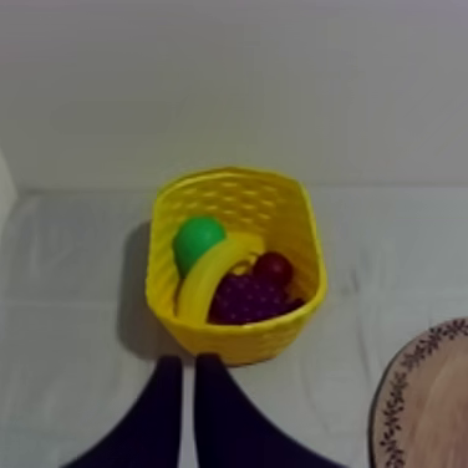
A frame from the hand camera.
1. How long is the green fruit from one end to the other, in inches? Return JSON.
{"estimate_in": 2.9}
